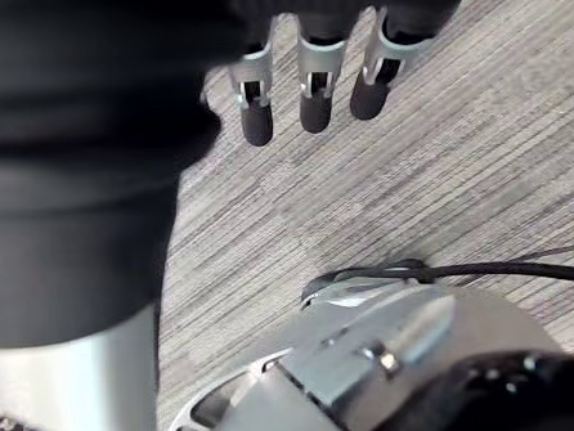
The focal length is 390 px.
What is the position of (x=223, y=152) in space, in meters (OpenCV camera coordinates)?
(-0.120, -0.118, 0.721)

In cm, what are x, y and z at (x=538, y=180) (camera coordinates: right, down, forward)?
(34.3, -4.8, 55.5)

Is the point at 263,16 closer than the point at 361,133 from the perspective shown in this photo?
Yes

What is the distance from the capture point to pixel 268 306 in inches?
27.30

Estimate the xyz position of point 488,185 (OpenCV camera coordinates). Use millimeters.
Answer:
(285, -43, 573)

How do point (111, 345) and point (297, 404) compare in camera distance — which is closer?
point (111, 345)

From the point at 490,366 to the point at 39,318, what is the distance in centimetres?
12.2

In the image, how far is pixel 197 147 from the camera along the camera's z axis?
66mm

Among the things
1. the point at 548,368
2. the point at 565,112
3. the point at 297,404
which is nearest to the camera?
the point at 548,368

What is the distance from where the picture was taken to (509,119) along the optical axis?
0.564 metres

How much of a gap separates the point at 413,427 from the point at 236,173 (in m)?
0.627

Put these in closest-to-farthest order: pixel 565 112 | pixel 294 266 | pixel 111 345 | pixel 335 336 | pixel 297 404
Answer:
pixel 111 345
pixel 297 404
pixel 335 336
pixel 565 112
pixel 294 266

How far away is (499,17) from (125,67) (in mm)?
661

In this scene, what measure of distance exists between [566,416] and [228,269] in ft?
2.124

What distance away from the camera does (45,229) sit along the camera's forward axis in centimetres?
4.0

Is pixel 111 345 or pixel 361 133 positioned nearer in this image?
pixel 111 345

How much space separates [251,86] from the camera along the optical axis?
0.173m

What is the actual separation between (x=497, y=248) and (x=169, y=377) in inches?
24.88

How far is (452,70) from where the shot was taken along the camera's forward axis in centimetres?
58.7

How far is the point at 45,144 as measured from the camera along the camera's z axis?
0.042m

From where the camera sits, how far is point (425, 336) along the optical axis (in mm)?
178

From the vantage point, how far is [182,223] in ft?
2.480

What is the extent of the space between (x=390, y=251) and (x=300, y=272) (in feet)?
0.502
